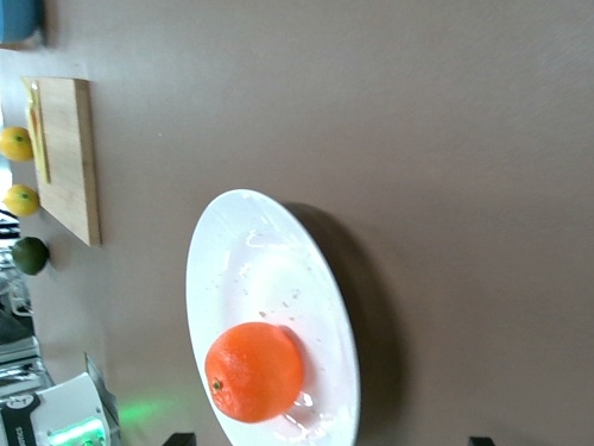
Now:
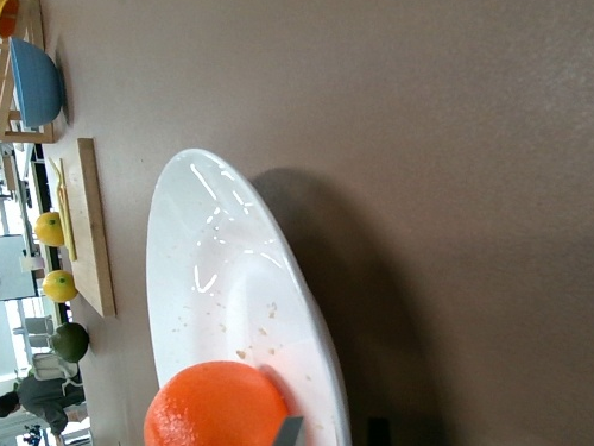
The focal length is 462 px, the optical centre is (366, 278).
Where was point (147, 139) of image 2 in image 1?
[173, 121]
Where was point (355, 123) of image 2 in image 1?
[371, 204]
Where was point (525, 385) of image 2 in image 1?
[444, 364]
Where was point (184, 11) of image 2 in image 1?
[234, 50]
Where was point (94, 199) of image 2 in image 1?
[87, 138]
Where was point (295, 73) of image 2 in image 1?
[332, 153]
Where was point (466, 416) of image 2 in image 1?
[413, 374]
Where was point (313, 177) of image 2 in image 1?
[336, 222]
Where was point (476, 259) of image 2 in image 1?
[429, 301]
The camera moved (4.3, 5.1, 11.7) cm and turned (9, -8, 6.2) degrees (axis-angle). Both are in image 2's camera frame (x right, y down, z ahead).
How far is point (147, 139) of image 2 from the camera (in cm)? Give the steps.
Match in image 1: (173, 121)
Lens distortion: small
Without the rotation = (173, 121) rotated by (-9, 8, -6.2) degrees = (240, 220)
Parallax in x = 240 - 147 = 93 px
Pixels from centre = 240 - 366 = -126 px
Depth = (focal length · move right - pixels from centre · move ahead) / parallax = (462 · 4.3 - (-126) · 11.7) / 93 = (1986.6 - (-1474.2)) / 93 = 3460.8 / 93 = 37.2 cm
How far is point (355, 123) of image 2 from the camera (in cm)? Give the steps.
Match in image 1: (371, 204)
Lens distortion: small
Without the rotation = (371, 204) rotated by (-9, 8, -6.2) degrees = (431, 273)
Parallax in y = 273 - 123 = 150 px
Pixels from centre = 273 - 278 = -5 px
Depth = (focal length · move down - pixels from centre · move ahead) / parallax = (462 · 5.1 - (-5) · 11.7) / 150 = (2356.2 - (-58.5)) / 150 = 2414.7 / 150 = 16.1 cm
